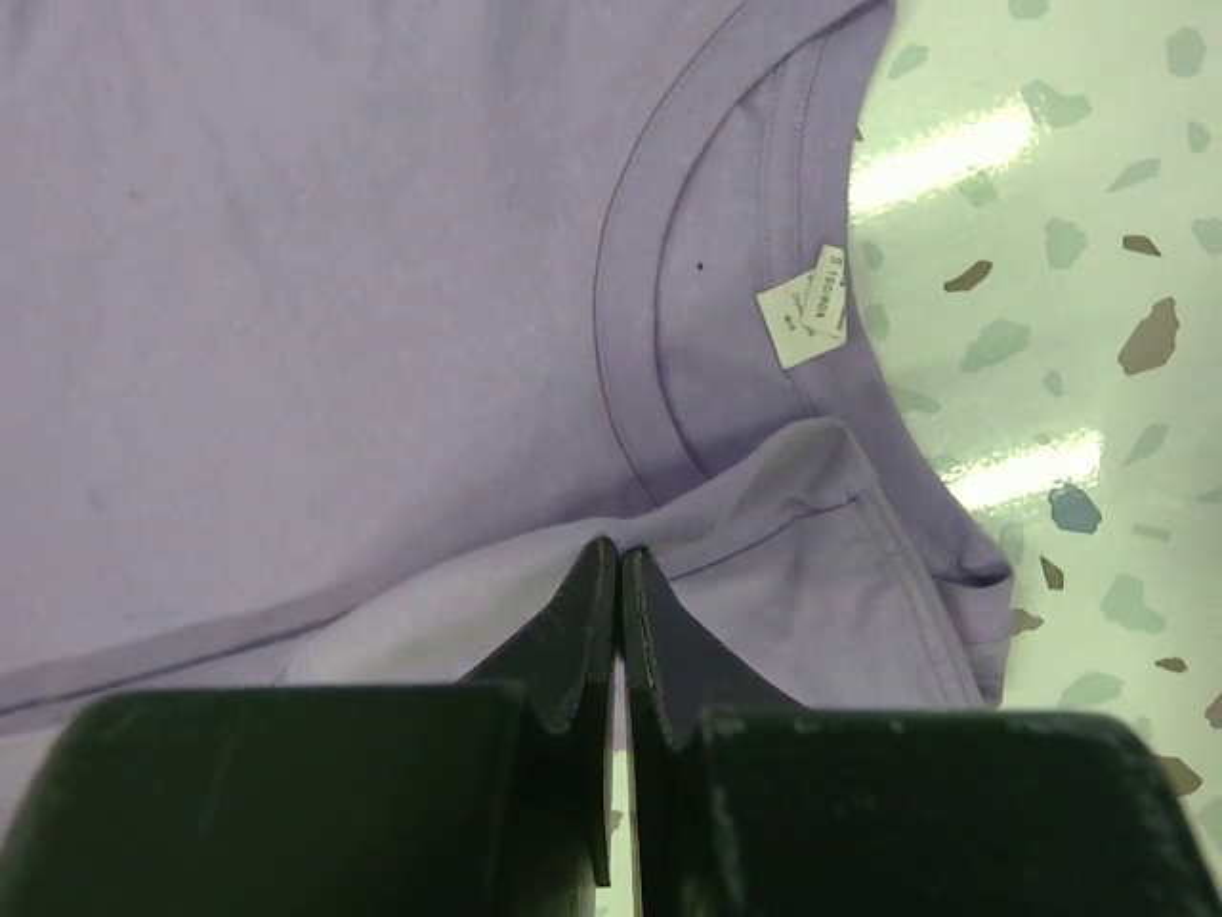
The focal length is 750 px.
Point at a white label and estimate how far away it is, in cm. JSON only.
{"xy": [804, 310], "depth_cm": 23.5}
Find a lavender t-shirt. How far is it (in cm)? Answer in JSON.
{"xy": [379, 287], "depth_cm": 26.8}
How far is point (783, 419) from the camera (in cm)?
24.5
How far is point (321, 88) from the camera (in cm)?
25.4
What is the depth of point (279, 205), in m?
0.27
